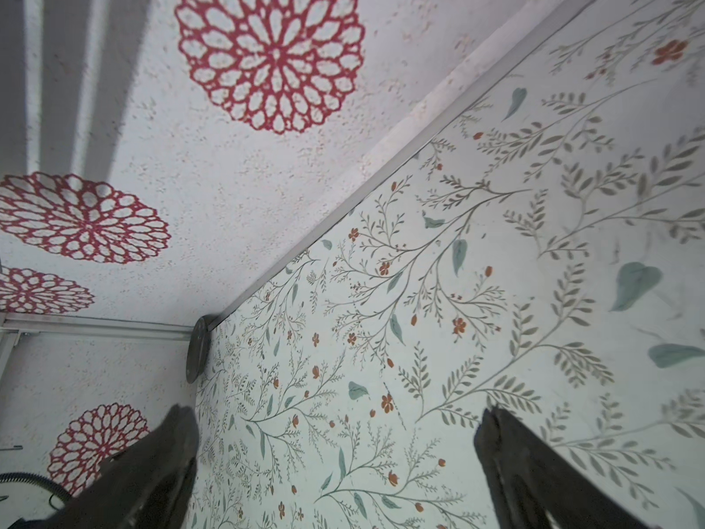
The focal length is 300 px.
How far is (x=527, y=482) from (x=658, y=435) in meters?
0.159

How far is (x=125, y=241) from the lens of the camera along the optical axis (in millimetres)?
468

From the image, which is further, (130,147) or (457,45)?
(130,147)

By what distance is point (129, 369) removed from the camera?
71.1 cm

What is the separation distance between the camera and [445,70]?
0.317 meters

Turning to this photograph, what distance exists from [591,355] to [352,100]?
1.008 ft

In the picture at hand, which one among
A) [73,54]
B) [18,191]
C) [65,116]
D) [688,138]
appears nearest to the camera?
[688,138]

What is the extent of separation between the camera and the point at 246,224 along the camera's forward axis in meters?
0.482

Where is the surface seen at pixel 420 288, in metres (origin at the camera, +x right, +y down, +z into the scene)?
(0.068, 0.023, 0.301)

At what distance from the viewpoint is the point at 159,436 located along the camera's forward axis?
0.254ft

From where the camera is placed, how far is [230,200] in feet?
1.412

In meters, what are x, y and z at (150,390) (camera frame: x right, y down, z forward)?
(-0.502, 0.292, 0.725)

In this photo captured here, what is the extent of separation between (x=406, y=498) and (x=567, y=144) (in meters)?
0.308

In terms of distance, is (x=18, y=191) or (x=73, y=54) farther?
(x=18, y=191)

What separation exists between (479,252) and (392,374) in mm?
142

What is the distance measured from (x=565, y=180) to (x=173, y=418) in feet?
0.893

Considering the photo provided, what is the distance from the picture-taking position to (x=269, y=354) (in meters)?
0.501

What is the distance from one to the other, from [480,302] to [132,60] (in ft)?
1.217

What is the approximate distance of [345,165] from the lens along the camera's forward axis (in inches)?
16.12

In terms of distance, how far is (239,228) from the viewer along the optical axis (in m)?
0.487

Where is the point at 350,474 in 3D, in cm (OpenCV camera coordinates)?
(-0.3, 21.2, 32.4)

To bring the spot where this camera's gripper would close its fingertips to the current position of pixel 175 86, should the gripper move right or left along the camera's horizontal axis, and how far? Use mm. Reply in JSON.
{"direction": "left", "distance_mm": 173}

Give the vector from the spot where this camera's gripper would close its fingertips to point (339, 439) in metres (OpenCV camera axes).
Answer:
(-0.012, 0.141, 0.250)

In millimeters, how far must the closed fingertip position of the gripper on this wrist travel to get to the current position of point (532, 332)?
186

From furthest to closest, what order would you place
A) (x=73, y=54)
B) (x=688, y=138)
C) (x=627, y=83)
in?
(x=73, y=54)
(x=627, y=83)
(x=688, y=138)

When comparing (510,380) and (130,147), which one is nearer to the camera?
(510,380)

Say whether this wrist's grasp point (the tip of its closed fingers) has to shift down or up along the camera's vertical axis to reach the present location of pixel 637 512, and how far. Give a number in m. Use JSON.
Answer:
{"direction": "down", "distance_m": 0.080}
